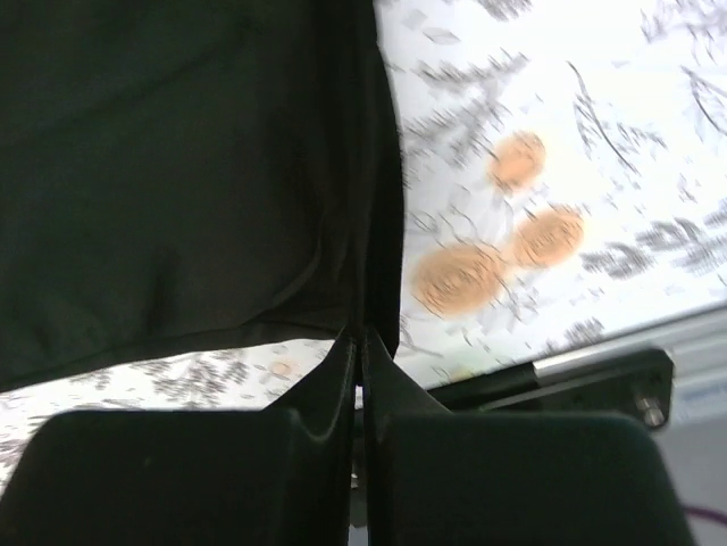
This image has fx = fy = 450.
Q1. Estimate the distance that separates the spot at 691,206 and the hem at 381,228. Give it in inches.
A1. ~5 inches

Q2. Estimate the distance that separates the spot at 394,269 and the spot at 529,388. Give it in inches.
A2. ~4 inches

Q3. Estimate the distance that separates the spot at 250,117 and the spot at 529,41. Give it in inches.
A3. ~4 inches

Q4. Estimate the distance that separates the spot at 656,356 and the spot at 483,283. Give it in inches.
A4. ~4 inches

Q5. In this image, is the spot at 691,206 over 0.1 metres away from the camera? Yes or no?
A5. Yes

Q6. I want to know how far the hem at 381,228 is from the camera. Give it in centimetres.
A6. The camera is 18 centimetres from the hem at 381,228.

